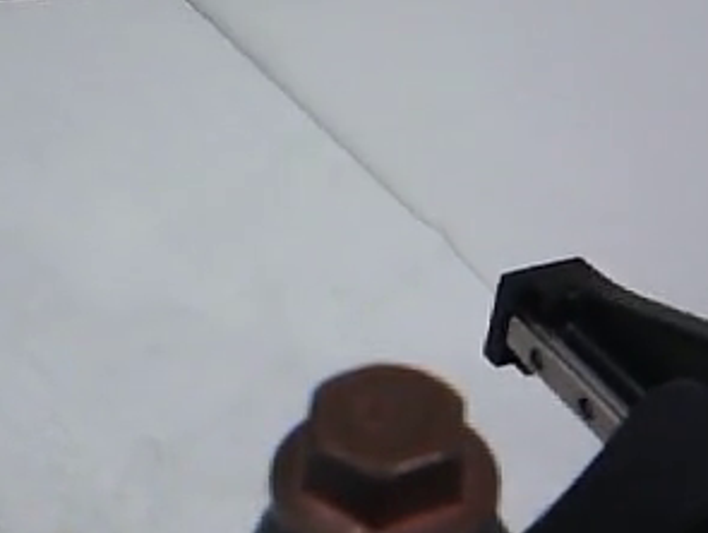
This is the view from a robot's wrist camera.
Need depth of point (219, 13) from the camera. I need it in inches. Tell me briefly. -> About 34 in from the camera.
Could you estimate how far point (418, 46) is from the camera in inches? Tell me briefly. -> I'd say 31 in.
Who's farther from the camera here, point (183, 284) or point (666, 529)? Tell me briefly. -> Point (183, 284) is deeper.
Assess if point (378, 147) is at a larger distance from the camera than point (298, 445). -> yes
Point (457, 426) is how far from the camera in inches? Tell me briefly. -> Looks like 4 in.
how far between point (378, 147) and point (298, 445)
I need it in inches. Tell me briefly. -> roughly 29 in
